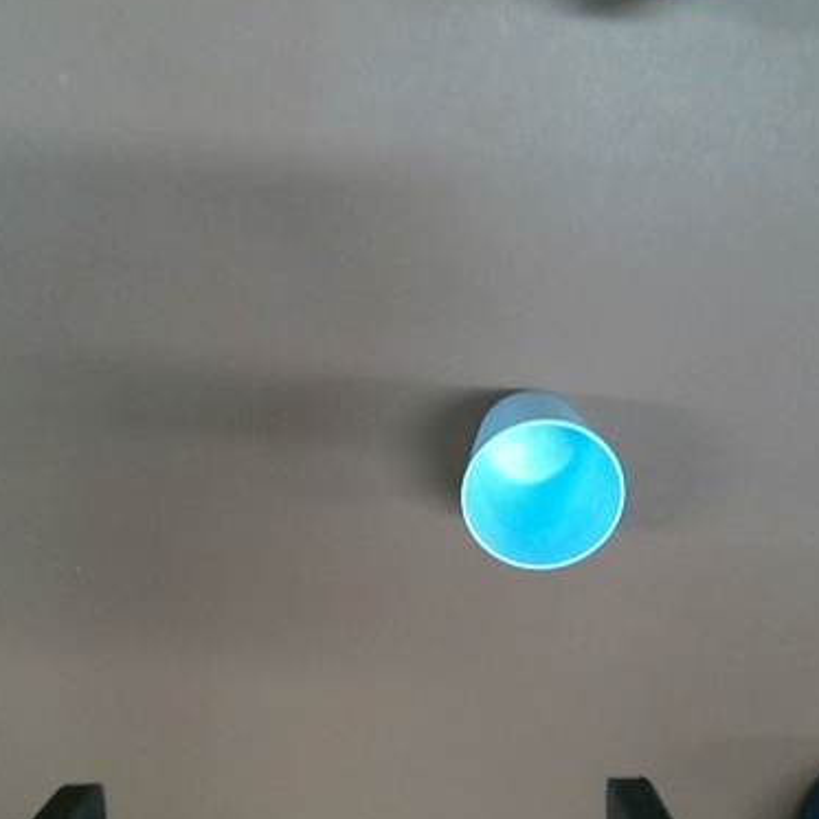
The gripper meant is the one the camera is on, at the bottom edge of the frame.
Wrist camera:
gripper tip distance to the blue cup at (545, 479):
33.4 cm.
